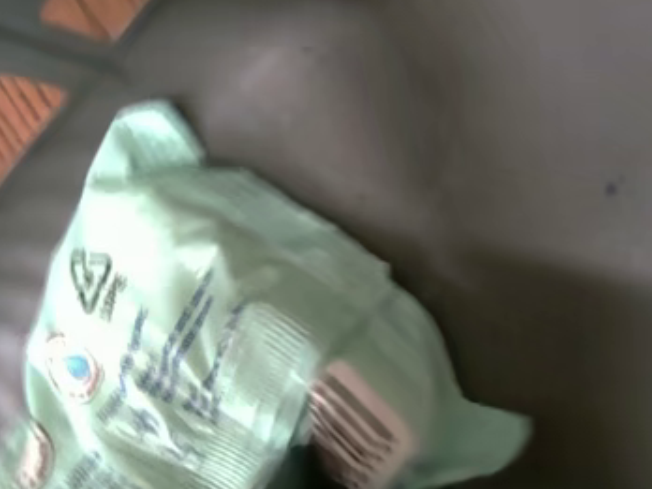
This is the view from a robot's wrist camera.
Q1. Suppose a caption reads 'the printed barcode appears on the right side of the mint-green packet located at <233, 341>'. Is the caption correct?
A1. yes

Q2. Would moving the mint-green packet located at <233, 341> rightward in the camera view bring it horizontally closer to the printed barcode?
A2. yes

